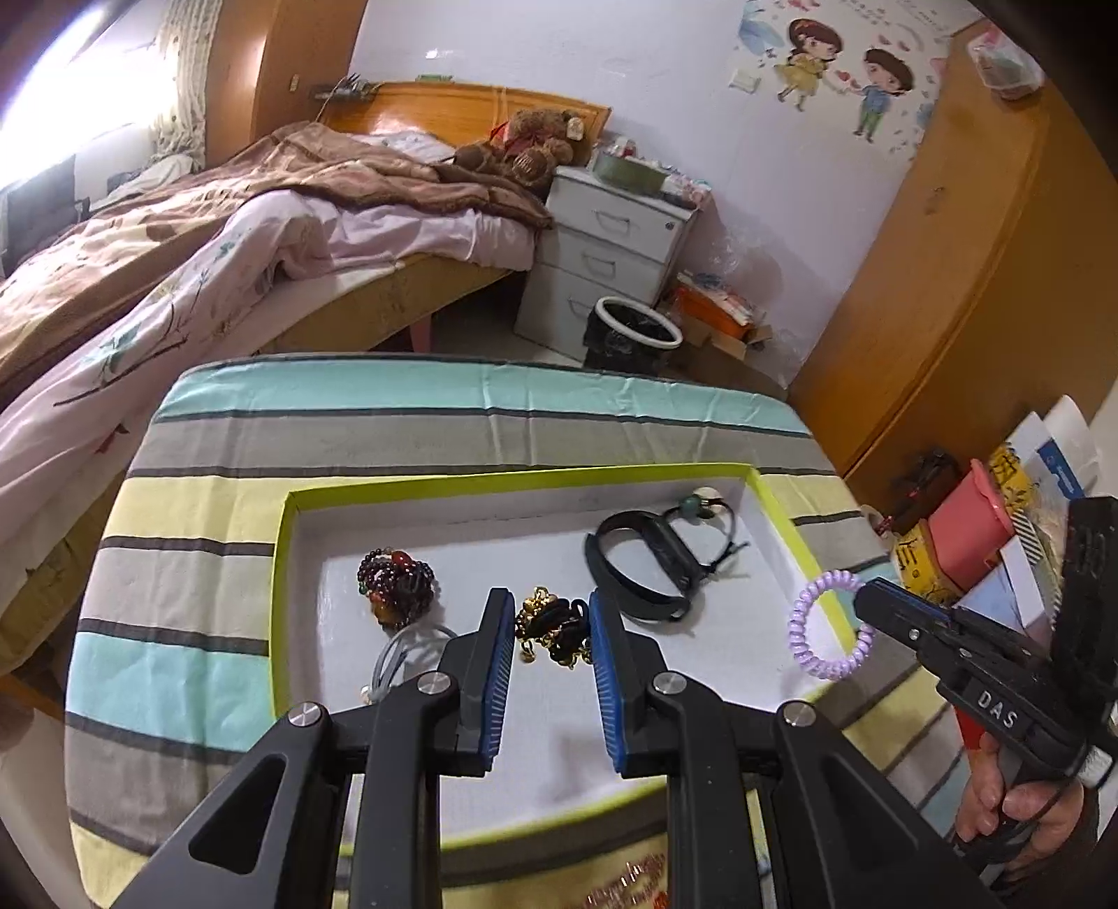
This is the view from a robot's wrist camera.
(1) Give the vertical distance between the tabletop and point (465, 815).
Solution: It's 0.000 m up.
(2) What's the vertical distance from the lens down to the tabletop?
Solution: It's 0.183 m up.
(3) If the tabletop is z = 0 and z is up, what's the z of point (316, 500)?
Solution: Its height is 0.023 m.
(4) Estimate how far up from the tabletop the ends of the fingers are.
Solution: The drop is 0.067 m.
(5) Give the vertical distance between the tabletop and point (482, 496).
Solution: It's 0.019 m up.
